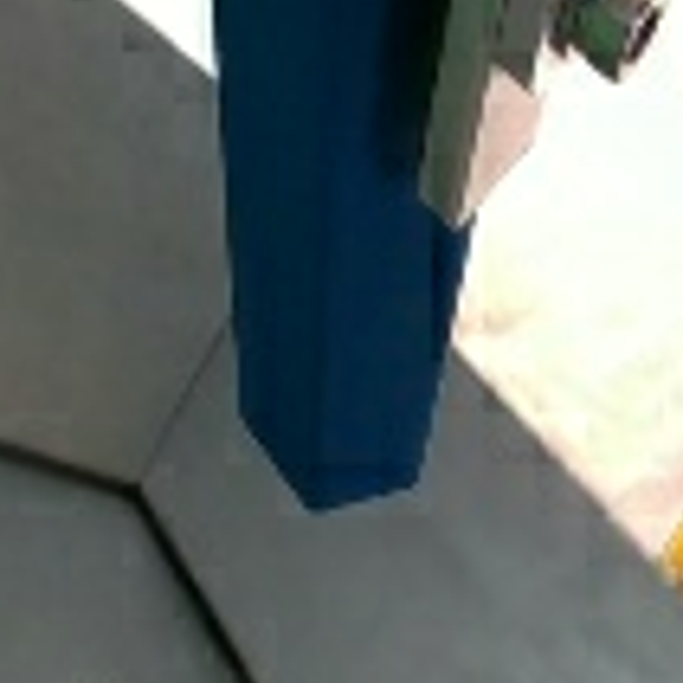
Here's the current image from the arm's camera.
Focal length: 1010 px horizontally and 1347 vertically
point-to-point distance the surface at (409, 67)–the surface at (138, 344) - 436mm.
estimated depth of the surface at (512, 209) - 704mm.
the surface at (531, 183) depth - 699mm.
